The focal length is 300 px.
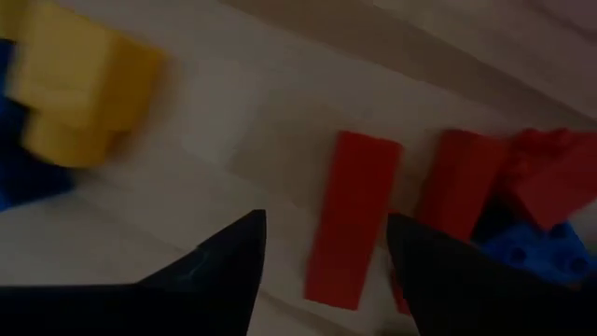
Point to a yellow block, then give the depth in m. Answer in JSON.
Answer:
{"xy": [79, 89], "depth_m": 0.108}

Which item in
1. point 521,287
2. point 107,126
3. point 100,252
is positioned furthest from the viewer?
point 100,252

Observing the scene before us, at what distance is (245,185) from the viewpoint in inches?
5.58

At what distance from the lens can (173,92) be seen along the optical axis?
0.137 meters

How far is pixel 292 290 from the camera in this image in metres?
0.148

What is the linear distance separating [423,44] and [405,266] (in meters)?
0.092

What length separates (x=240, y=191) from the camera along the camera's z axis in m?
0.142

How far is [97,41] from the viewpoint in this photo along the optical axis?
0.106m

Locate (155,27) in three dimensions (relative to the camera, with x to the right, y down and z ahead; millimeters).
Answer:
(-65, -63, 133)

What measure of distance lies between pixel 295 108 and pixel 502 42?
0.297 feet

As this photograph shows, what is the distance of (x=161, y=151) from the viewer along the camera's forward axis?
14.2 cm

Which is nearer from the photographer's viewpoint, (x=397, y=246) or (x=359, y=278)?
(x=397, y=246)

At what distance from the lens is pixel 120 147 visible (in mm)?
143

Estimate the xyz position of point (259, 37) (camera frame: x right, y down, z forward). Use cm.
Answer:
(-1.8, -5.7, 13.1)

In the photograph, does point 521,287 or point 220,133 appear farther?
point 220,133

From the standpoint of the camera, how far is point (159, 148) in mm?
142

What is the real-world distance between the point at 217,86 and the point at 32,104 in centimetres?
6.8

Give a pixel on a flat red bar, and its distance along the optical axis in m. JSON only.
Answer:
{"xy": [353, 217], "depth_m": 0.122}

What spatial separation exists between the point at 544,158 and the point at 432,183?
0.130 ft
